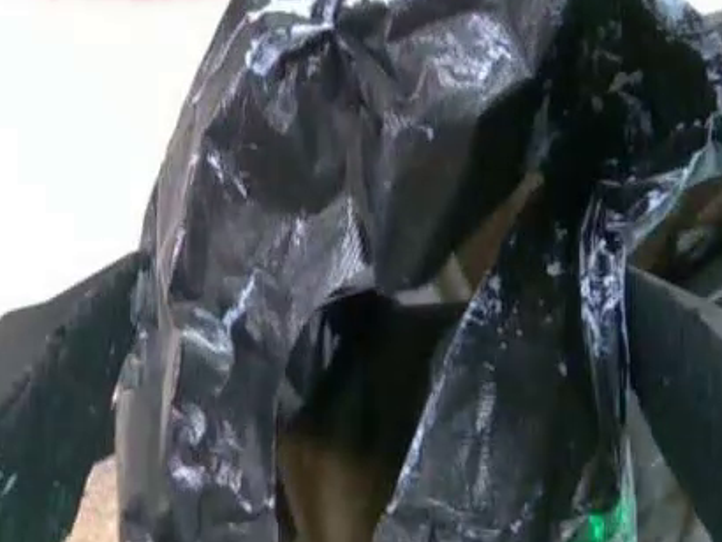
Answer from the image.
- how far away is the spot at pixel (95,196) from the camera in this shot
(in mm) A rough figure will do.
- About 550mm.
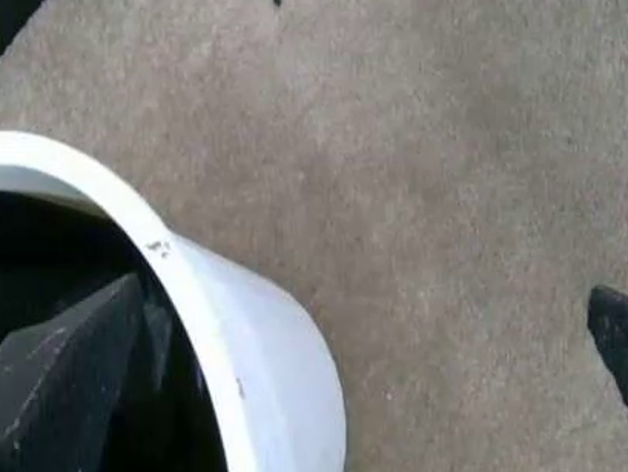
- how far away is the spot at pixel (151,174) from the camera in this shot
(in mm) A rough figure will do.
- About 500mm.
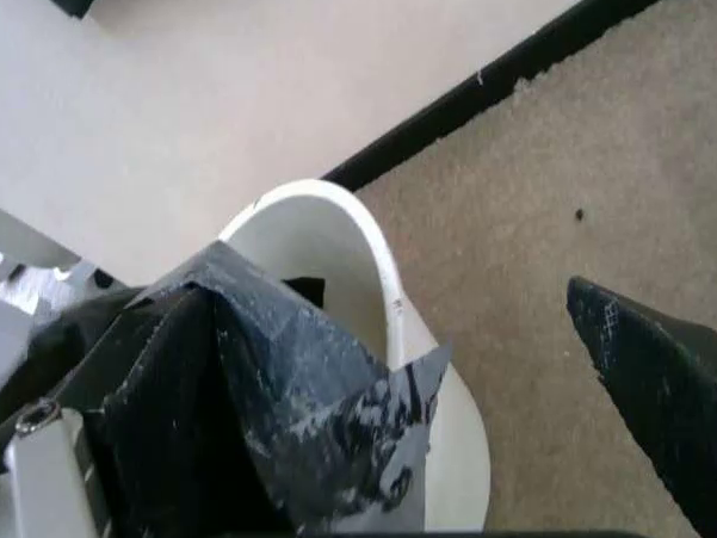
- how far away is the spot at pixel (564,233) from the camera in this shot
(in mm) A rough figure will do.
- About 466mm.
